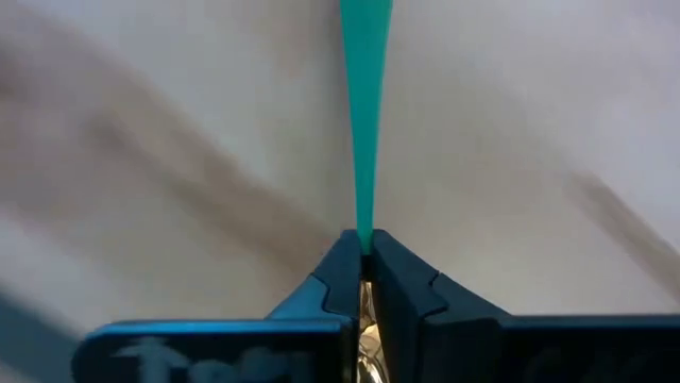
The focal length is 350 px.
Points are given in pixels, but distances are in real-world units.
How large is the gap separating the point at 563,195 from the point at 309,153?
0.301 ft

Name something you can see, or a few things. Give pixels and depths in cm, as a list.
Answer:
- teal utensil (364, 117): 9.9 cm

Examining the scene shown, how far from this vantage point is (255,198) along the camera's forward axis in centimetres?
11.4

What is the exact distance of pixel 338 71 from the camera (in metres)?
0.109

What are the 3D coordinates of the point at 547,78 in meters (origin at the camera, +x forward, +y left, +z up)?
(0.115, -0.071, 0.037)

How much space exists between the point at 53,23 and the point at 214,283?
0.092m

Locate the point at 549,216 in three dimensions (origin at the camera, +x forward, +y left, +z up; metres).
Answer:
(0.124, -0.076, -0.010)

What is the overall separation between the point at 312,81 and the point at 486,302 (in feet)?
0.261

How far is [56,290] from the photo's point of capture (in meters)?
0.113

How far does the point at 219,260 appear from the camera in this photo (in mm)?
116

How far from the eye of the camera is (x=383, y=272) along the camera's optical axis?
0.084 m

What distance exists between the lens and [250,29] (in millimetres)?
105

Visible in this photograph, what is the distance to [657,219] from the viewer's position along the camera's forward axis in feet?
0.418

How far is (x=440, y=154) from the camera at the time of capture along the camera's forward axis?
4.59 inches

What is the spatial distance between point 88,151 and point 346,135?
0.266 ft
